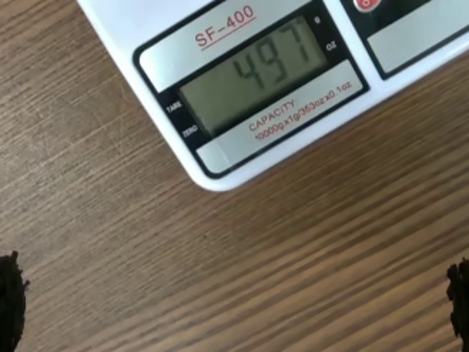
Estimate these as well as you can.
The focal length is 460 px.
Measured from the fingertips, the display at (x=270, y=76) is 8.7 centimetres away.
